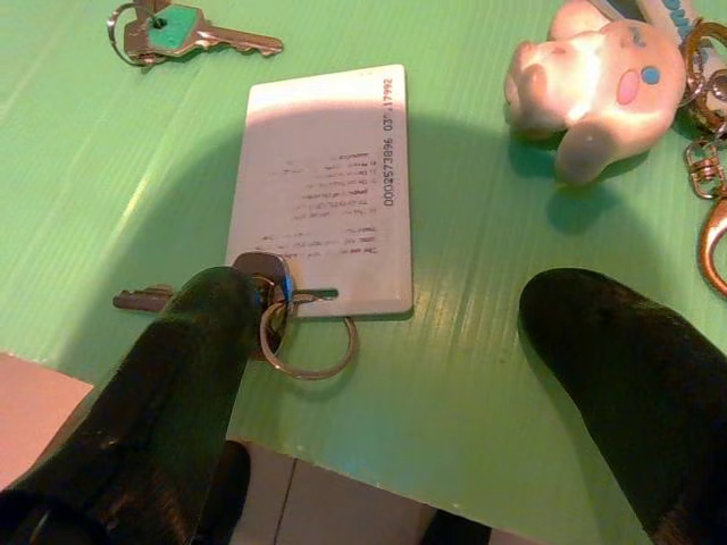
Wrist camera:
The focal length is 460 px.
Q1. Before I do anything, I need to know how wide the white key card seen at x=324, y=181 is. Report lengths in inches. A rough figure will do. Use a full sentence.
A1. The true width of the white key card seen at x=324, y=181 is 2 inches.

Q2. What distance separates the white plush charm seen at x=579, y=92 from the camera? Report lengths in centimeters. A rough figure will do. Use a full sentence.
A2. The white plush charm seen at x=579, y=92 is at a depth of 10 centimeters.

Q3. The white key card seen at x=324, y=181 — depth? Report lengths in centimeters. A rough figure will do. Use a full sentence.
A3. Along the camera's viewing axis, the white key card seen at x=324, y=181 is 12 centimeters out.

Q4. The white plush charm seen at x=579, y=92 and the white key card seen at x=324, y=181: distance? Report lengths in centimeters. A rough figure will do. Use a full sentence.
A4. The direct distance between the white plush charm seen at x=579, y=92 and the white key card seen at x=324, y=181 works out to 6 centimeters.

